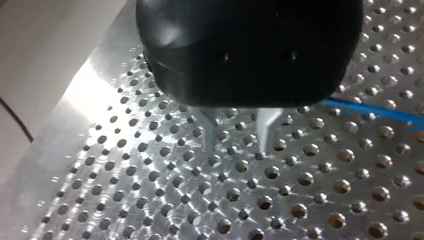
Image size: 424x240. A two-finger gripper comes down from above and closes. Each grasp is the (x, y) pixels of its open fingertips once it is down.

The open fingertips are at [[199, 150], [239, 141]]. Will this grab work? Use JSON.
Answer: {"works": false, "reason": "slips"}

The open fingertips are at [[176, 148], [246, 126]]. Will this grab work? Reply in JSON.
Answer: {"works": true}

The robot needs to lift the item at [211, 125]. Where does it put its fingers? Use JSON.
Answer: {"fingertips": [[190, 130], [228, 122]]}

